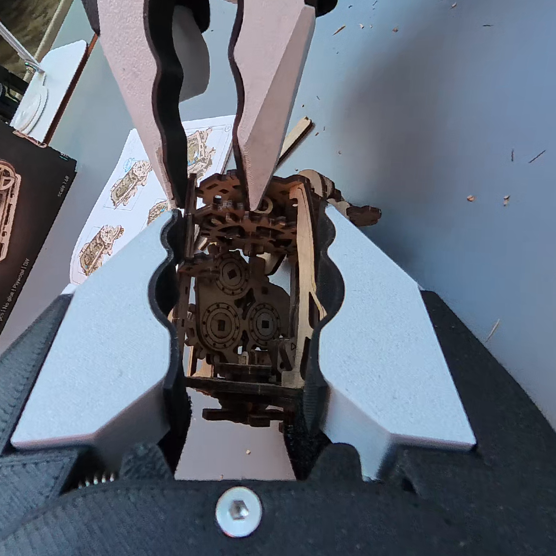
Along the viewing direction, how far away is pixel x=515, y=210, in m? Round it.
Approximately 0.16 meters.
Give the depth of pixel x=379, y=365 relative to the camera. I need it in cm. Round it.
Around 8 centimeters.
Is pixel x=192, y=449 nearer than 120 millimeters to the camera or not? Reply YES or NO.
NO
